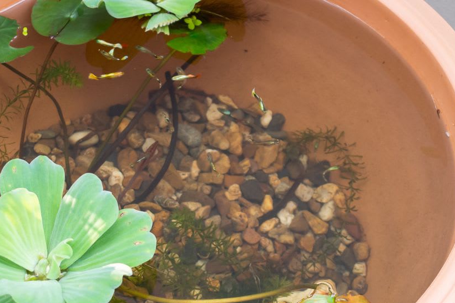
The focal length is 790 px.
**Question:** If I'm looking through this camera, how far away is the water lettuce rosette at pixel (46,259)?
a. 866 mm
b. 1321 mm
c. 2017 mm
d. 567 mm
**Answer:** d

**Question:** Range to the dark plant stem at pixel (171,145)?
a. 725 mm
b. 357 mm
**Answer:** a

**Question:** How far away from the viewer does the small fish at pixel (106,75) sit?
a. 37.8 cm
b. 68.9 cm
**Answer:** b

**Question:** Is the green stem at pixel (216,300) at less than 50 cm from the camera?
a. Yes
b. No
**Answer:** b

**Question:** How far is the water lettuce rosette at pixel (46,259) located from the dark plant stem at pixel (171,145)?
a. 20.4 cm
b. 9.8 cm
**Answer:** a

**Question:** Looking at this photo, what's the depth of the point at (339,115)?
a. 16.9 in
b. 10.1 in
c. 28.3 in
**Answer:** c

